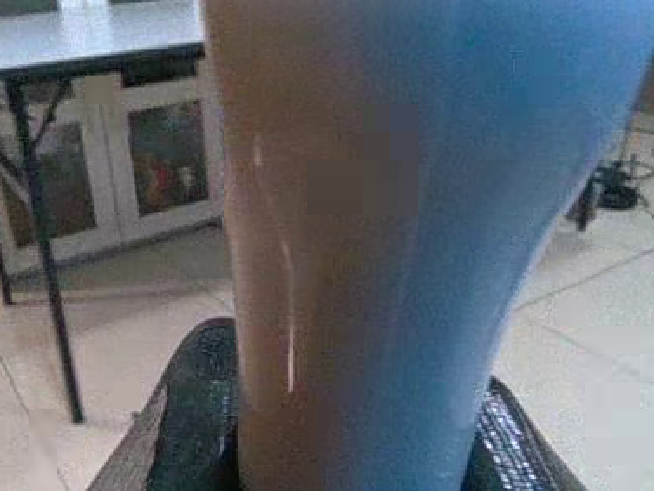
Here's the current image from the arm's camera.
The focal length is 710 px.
### Find the distance between the spot at pixel 281,464 and the spot at pixel 569,191. [centimetres] Use a full sentence.
The 3D distance between the spot at pixel 281,464 and the spot at pixel 569,191 comes to 3.3 centimetres.

### Determine whether the spot at pixel 493,472 is positioned at a distance of less than 12 centimetres from the camera.
yes

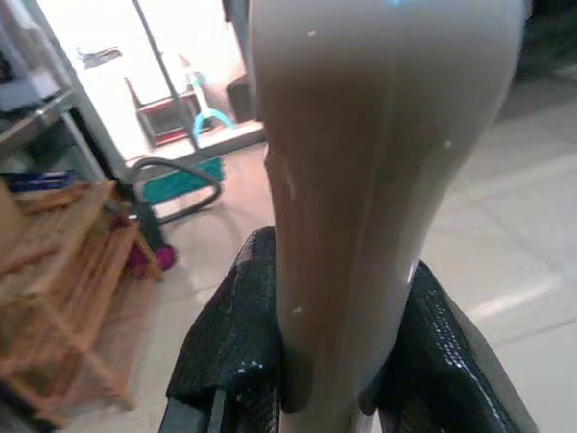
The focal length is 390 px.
### Find the distance between the spot at pixel 97,288 and the spot at pixel 403,324. [centimetres] Use a full sentence.
The 3D distance between the spot at pixel 97,288 and the spot at pixel 403,324 comes to 121.2 centimetres.

### Determine whether the spot at pixel 545,321 is positioned at a distance of less than 240 centimetres from the camera.
yes

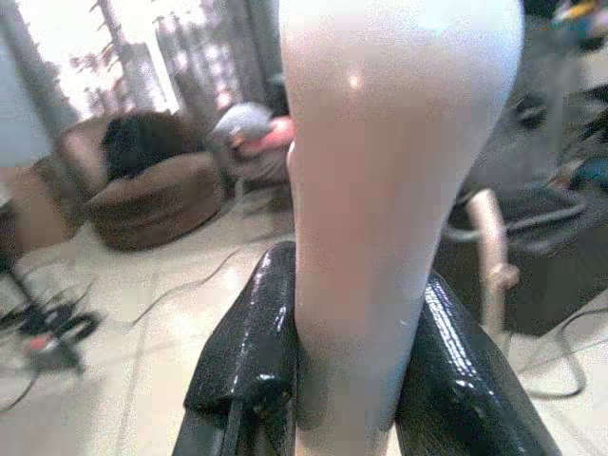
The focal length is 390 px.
### Find the distance between the spot at pixel 398,393 and the spot at pixel 254,344. [centimetres] Use a full sentence.
The 3D distance between the spot at pixel 398,393 and the spot at pixel 254,344 comes to 2.9 centimetres.

### Determine whether the spot at pixel 540,148 is positioned at a distance of less than 70 centimetres from the camera.
no

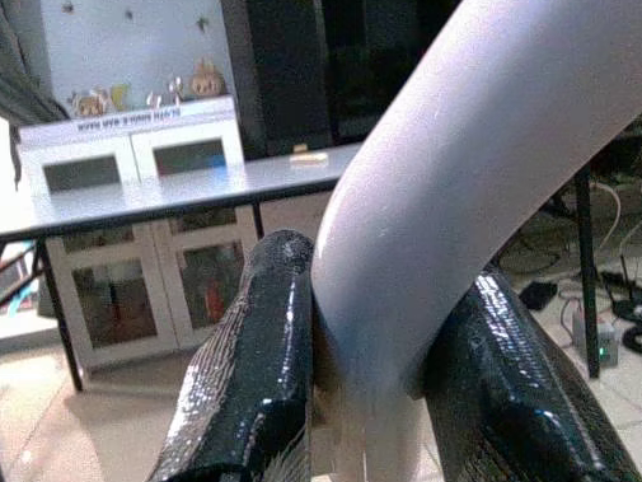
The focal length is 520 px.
### Find the distance between the spot at pixel 252,294 and the spot at pixel 496,238. [centimetres] Use a full sentence.
The 3D distance between the spot at pixel 252,294 and the spot at pixel 496,238 comes to 3.3 centimetres.

### Determine whether the spot at pixel 338,200 is positioned at a distance of less than 10 centimetres from the camera.
yes

